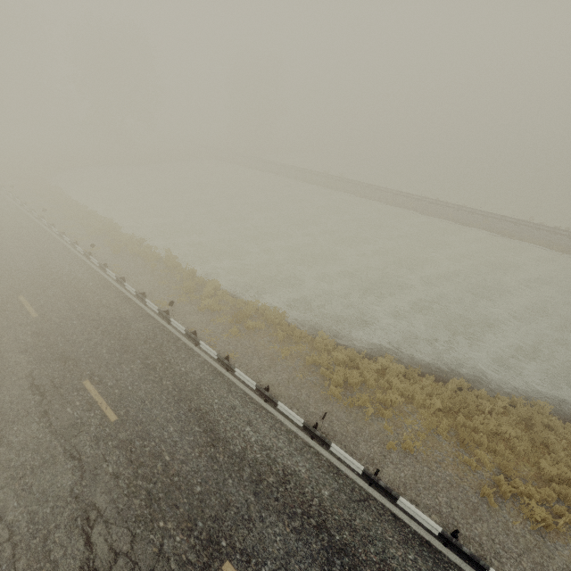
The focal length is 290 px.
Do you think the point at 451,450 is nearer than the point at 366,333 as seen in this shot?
Yes

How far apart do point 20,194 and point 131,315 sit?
2439 cm

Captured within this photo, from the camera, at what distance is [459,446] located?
941 cm

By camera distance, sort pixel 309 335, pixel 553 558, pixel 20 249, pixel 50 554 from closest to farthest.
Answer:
pixel 50 554, pixel 553 558, pixel 309 335, pixel 20 249

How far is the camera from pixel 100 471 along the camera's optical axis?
25.5 ft

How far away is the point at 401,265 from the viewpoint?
2150 centimetres

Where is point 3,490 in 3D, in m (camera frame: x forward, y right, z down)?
(7.32, -7.24, 5.25)

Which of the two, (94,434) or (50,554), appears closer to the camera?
(50,554)

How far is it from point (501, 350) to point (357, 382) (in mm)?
8558

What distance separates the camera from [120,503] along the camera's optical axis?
7.21m

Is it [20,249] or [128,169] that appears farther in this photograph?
[128,169]

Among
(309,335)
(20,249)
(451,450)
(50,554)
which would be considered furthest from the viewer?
(20,249)

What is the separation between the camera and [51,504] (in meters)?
7.12

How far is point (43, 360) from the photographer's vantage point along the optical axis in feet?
35.1

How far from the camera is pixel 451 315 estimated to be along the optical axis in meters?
16.4

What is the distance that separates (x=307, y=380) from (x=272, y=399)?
2.33m

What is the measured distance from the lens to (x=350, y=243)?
80.6 ft

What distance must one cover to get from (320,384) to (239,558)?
5.68 meters
